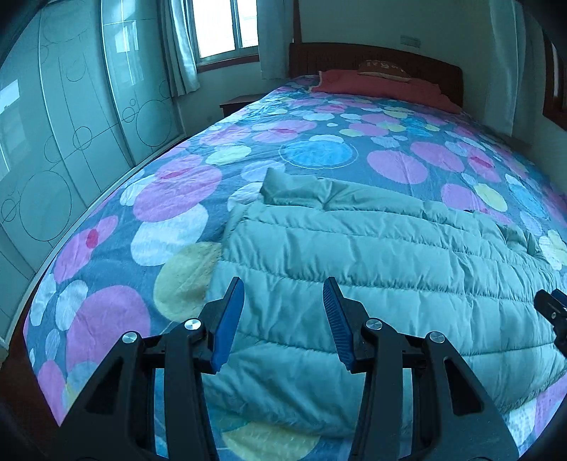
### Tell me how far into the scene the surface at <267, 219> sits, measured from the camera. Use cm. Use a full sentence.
Along the camera's viewing axis, the surface at <267, 219> is 21.7 centimetres out.

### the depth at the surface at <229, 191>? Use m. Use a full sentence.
From the viewpoint of this photo, the surface at <229, 191> is 0.334 metres away.

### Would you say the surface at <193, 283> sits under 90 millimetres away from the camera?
no

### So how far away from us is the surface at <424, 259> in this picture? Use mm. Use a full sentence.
In camera coordinates, the surface at <424, 259> has a depth of 153 millimetres.

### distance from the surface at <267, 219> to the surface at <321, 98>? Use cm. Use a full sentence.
The segment joining the surface at <267, 219> and the surface at <321, 98> has a length of 98.7 centimetres.

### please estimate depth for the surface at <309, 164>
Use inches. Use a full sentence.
The range from the camera to the surface at <309, 164> is 15.3 inches.

